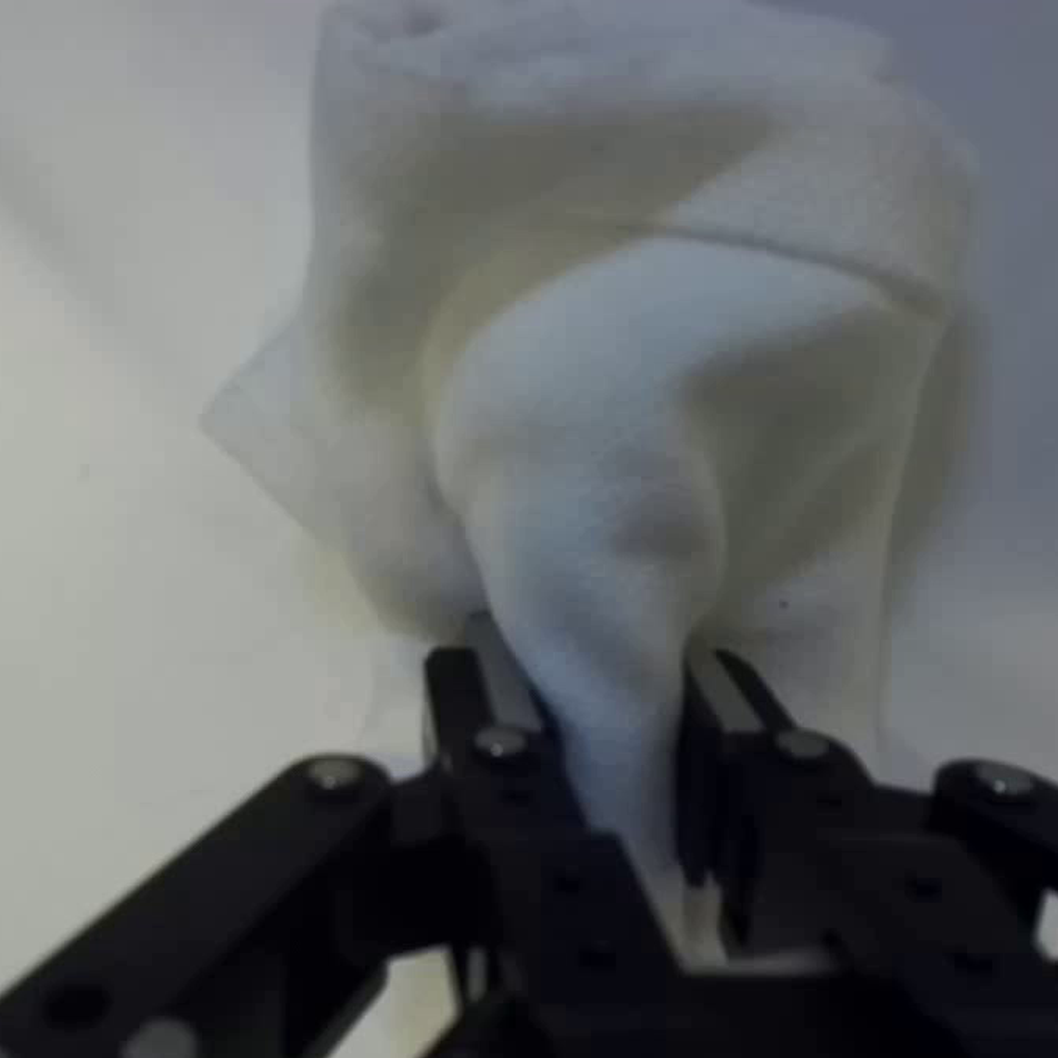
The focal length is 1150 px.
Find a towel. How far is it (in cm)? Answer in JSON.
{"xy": [571, 405], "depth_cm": 14.1}
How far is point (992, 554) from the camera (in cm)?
17.2
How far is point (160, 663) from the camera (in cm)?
21.7
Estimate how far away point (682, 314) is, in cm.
14.0
